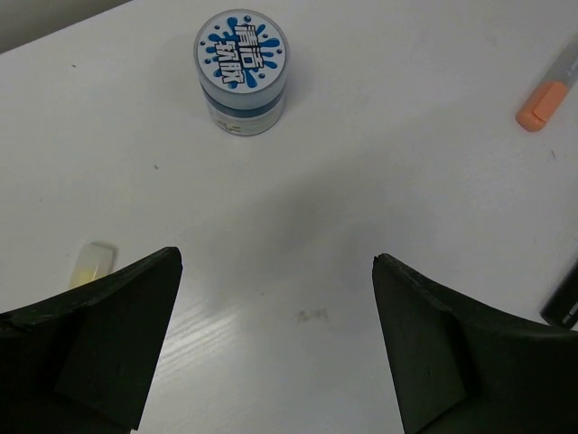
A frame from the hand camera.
The camera is separated from the surface at (365, 260) by 0.29 m.
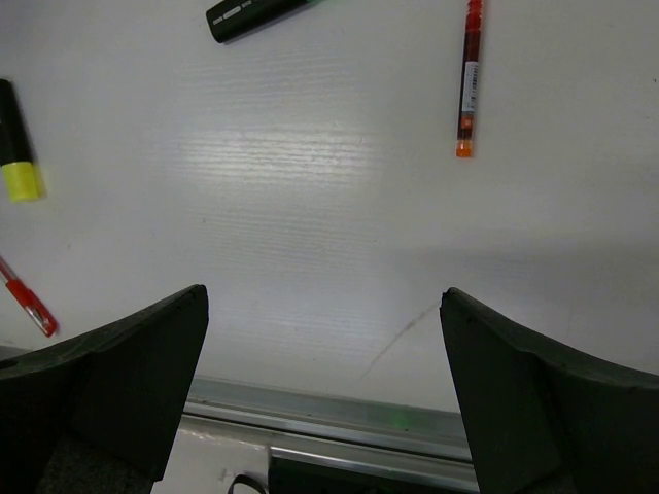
The camera is separated from the surface at (251, 154) by 0.30 m.
